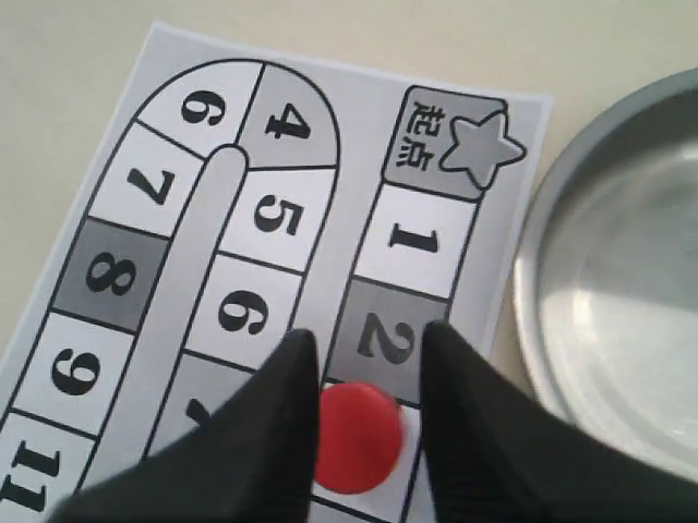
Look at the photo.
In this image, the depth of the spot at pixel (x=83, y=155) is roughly 27.8 cm.
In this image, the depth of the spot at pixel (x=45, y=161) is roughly 27.9 cm.
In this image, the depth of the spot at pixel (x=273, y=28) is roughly 28.4 cm.
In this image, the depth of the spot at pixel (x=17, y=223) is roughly 27.1 cm.
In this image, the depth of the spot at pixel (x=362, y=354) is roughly 23.3 cm.
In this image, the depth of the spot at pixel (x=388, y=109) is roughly 26.3 cm.
